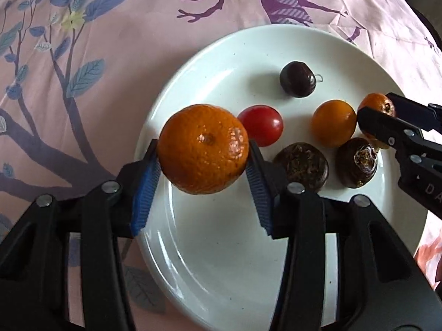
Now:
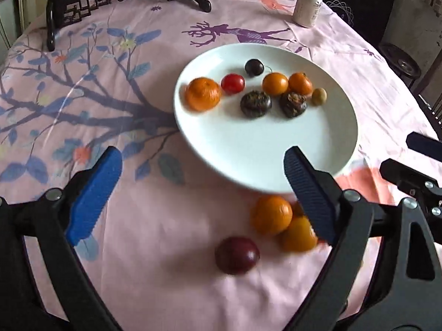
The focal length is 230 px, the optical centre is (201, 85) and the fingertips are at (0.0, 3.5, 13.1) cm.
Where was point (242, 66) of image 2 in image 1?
[275, 70]
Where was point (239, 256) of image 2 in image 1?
out of view
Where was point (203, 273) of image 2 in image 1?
out of view
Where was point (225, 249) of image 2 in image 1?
out of view
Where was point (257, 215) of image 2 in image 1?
out of view
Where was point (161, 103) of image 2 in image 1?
[114, 158]
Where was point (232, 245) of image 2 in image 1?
out of view
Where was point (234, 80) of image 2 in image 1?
[264, 119]
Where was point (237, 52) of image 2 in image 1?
[265, 43]
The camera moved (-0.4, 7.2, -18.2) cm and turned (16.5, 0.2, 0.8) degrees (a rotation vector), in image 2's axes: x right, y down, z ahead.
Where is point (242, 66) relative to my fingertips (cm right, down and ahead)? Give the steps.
Same point in image 1: (275, 70)
Lens distortion: small
Corrected for the turn = (275, 70) rotated by (-16.5, -0.2, -0.8) degrees = (276, 136)
Disparity in y = 136 − 66 = 70 px
Pixels from centre = 136 − 85 = 51 px
Depth = (focal length × move down − pixels from centre × move ahead) ÷ disparity = (230 × 7.2 − 51 × (-18.2)) ÷ 70 = (1656 − (-928.2)) ÷ 70 = 2584.2 ÷ 70 = 36.9 cm
Right of the camera ≈ 6.7 cm
Down from the camera ≈ -3.2 cm
From the fingertips = (right, down, depth) − fingertips = (6.7, -3.2, 36.9) − (0.0, 3.5, 13.1) = (6.7, -6.7, 23.8) cm
Between the fingers? no
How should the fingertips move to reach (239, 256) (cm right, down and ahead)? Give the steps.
Same point in image 1: out of view, so can't triangulate
Depth by eye ≈ 15.1 cm
Right of the camera ≈ 3.1 cm
Down from the camera ≈ 14.3 cm
From the fingertips = (right, down, depth) − fingertips = (3.1, 14.3, 15.1) − (0.0, 3.5, 13.1) = (3.1, 10.8, 2.0) cm
Between the fingers? no
